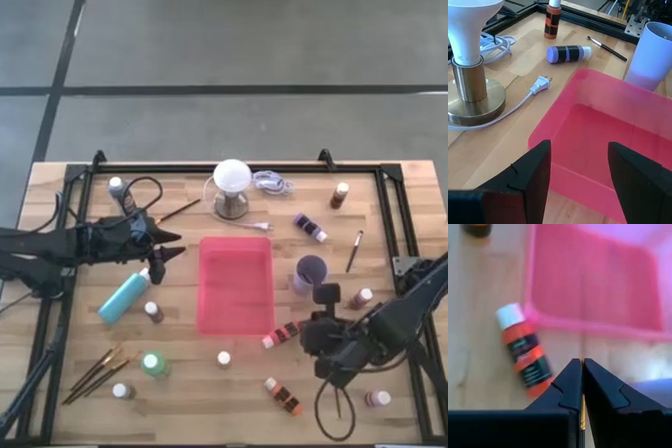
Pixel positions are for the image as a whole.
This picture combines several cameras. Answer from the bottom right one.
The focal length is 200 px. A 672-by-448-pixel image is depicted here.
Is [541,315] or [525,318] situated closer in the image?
[525,318]

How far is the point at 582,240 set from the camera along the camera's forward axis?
304 millimetres

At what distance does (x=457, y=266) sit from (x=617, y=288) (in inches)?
8.66

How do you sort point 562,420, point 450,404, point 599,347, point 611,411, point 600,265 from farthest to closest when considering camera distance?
1. point 600,265
2. point 599,347
3. point 450,404
4. point 611,411
5. point 562,420

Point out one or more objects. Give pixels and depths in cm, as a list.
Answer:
- orange bottle (525, 357): 20.6 cm

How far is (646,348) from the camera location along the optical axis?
0.309 meters

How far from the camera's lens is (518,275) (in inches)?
9.99

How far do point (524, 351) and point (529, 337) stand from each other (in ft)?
0.052

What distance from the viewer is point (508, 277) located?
9.77 inches

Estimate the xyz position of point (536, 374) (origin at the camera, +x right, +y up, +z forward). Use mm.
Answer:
(-24, -38, 206)

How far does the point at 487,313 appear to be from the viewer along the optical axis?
0.231m

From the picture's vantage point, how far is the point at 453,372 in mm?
207

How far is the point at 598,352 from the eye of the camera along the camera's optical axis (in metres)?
0.275

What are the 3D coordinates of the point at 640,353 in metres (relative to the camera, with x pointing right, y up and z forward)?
(0.122, -0.027, 0.303)

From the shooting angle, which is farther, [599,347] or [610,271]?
[610,271]

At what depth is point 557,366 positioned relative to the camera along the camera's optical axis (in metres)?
0.249

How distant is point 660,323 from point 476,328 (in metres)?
0.280

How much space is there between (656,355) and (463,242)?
309 mm
